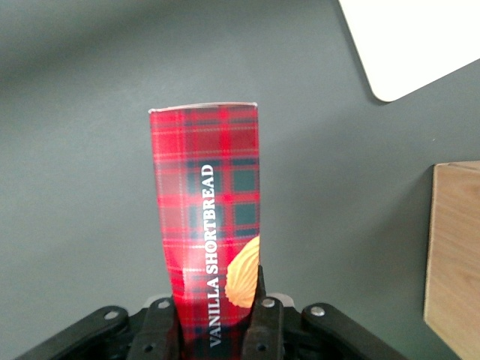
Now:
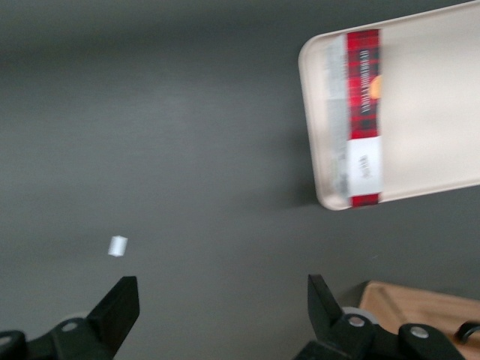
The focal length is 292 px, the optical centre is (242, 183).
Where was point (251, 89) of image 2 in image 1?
[294, 14]
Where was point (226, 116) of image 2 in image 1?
[278, 44]
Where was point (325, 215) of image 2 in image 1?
[383, 112]
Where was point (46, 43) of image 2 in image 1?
[112, 19]
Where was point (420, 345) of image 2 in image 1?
on the gripper
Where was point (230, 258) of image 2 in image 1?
[309, 175]
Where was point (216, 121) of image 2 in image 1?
[271, 51]
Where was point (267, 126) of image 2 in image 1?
[315, 43]
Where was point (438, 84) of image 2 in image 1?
out of view
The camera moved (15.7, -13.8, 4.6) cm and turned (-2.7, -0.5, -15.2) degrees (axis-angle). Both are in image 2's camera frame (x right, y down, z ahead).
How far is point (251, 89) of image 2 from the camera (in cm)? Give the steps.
In image 1: (294, 14)
Lens distortion: small
Corrected for the turn = (294, 14) rotated by (2.7, 0.5, 15.2) degrees = (344, 16)
Parallax in x = 344 - 251 = 93 px
Pixels from centre = 344 - 242 = 102 px
Depth = (focal length × move right - pixels from centre × move ahead) / parallax = (292 × 15.7 - 102 × 4.6) / 93 = (4584.4 - 469.2) / 93 = 4115.2 / 93 = 44.2 cm
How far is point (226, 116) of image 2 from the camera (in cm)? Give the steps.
In image 1: (278, 44)
Lens distortion: small
Corrected for the turn = (278, 44) rotated by (2.7, 0.5, 15.2) degrees = (319, 42)
Parallax in x = 319 - 226 = 93 px
Pixels from centre = 319 - 242 = 77 px
Depth = (focal length × move right - pixels from centre × move ahead) / parallax = (292 × 15.7 - 77 × 4.6) / 93 = (4584.4 - 354.2) / 93 = 4230.2 / 93 = 45.5 cm
